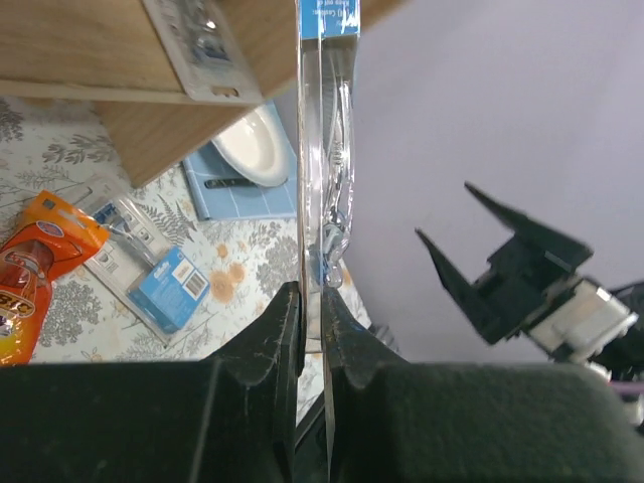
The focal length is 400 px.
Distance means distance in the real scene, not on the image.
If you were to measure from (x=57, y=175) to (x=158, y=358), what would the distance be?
8.83 inches

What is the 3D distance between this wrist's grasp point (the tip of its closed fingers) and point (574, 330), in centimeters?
24.5

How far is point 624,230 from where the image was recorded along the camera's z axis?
0.680 metres

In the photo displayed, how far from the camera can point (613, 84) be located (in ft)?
2.069

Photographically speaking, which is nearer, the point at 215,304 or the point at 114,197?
the point at 114,197

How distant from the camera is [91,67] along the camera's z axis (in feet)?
0.746

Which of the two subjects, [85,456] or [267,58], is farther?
[267,58]

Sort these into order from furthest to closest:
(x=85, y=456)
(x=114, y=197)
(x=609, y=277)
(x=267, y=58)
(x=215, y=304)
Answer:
(x=609, y=277) → (x=215, y=304) → (x=114, y=197) → (x=267, y=58) → (x=85, y=456)

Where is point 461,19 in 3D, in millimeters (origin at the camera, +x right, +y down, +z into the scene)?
(265, -406, 703)

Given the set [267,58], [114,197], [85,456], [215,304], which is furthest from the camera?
[215,304]

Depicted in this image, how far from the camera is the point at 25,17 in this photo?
0.669 feet

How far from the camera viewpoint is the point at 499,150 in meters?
0.730

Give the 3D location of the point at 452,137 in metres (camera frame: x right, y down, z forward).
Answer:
(0.267, -0.208, 0.760)

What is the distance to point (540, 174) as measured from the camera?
711mm

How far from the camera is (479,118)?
0.730 metres

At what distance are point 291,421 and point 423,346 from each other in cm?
86.2

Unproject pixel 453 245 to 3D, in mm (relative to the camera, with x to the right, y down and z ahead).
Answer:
(287, 0, 813)

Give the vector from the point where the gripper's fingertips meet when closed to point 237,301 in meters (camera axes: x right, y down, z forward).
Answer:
(-0.108, 0.063, 0.421)

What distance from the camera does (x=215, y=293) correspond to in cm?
54.0

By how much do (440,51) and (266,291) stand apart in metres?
0.544

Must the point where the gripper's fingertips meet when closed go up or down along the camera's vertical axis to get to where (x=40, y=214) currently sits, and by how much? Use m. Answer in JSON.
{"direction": "up", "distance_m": 0.047}

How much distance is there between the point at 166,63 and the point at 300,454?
1.719ft

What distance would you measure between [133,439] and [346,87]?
12.9cm

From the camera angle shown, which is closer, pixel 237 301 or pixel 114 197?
pixel 114 197

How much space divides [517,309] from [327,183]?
10.65 inches

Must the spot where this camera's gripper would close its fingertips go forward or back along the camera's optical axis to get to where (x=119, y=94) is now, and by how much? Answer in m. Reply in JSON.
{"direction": "forward", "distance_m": 0.088}

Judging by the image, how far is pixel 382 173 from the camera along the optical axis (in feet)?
2.745
